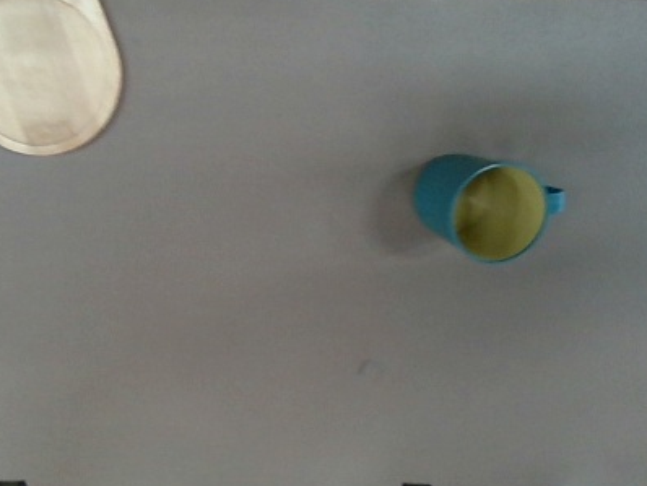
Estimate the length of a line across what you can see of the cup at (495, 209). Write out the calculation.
True span ≈ 11.8 cm
Opposite edges: (427, 163), (538, 238)
Span in the image = √((538 − 427)² + (238 − 163)²) = 134 px
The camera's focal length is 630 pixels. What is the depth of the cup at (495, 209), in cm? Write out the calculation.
Distance from the camera = focal length × true span ÷ span in the image = 630 × 11.8 ÷ 134 = 55.5 cm
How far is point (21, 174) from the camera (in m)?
0.550
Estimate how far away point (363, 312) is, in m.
0.619
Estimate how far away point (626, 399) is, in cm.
67.9
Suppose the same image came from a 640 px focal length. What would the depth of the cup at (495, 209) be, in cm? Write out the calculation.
Distance from the camera = focal length × true span ÷ span in the image = 640 × 11.8 ÷ 134 = 56.4 cm
